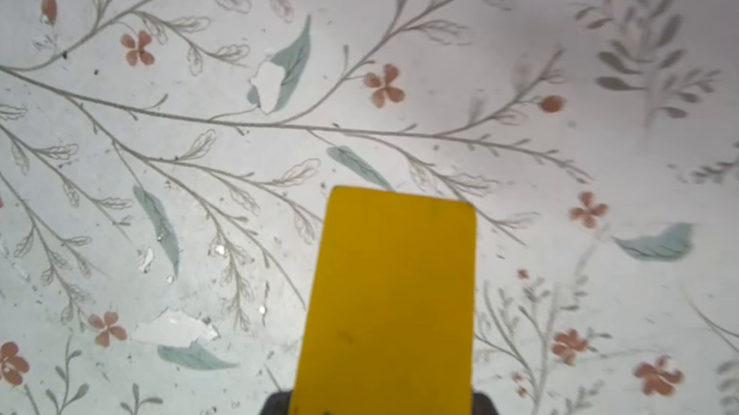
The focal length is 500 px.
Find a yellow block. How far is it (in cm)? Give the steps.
Pixel: (382, 377)
Endpoints: (309, 309), (472, 335)
Size in pixels = √((472 - 309)² + (335 - 309)²) = 165 px
Actual size ≈ 2.8 cm
Depth = focal length · actual size / size in pixels = 500 · 2.8 / 165 = 8.5 cm
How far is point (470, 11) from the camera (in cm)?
16.8
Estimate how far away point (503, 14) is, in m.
0.17
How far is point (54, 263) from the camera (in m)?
0.19
